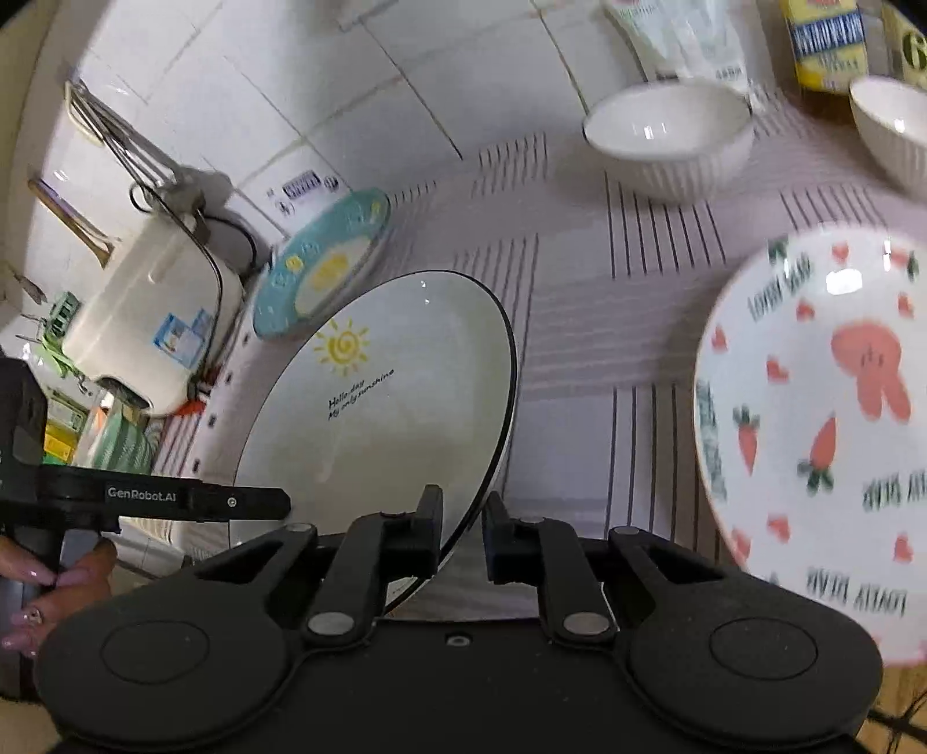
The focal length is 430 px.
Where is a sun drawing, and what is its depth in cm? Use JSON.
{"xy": [339, 347], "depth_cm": 25.4}
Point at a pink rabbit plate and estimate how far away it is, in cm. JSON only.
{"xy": [809, 412], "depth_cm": 14.5}
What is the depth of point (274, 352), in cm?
43.9
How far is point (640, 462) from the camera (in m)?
0.189
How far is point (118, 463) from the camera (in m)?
0.467
